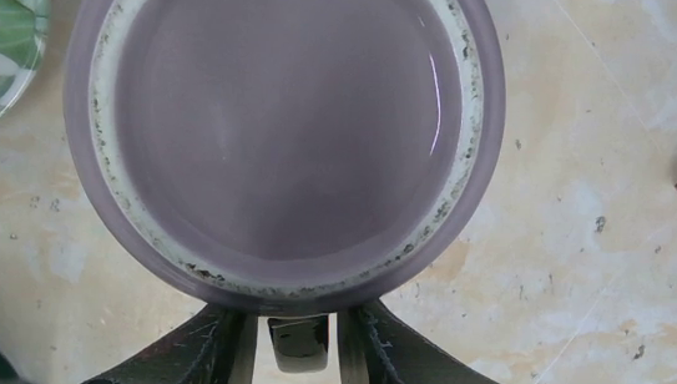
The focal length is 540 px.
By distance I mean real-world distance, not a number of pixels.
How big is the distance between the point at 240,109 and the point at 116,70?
22mm

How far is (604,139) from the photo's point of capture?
0.194 metres

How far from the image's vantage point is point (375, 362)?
8.4cm

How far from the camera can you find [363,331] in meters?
0.099

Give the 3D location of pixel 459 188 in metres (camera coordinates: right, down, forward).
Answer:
(0.022, -0.001, 0.102)

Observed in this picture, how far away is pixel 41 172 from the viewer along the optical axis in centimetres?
17.6

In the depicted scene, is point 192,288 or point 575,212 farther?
point 575,212

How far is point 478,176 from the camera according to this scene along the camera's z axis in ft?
0.336

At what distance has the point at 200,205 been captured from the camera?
0.328ft

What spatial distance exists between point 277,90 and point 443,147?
0.032 meters

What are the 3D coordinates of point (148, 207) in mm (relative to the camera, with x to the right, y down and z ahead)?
(-35, 3, 97)

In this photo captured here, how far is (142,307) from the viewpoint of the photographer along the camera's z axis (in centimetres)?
18.9

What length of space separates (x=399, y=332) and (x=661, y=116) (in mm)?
149

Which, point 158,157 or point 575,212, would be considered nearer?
point 158,157

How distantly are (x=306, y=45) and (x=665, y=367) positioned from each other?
203 mm

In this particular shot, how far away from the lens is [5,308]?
18.4 centimetres

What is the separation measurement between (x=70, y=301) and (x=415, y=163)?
146 mm

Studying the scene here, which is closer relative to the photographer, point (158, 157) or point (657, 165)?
point (158, 157)

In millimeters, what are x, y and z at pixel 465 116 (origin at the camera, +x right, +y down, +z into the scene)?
(23, -14, 100)

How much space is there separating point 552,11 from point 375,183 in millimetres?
119

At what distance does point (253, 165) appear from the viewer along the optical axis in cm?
10.0
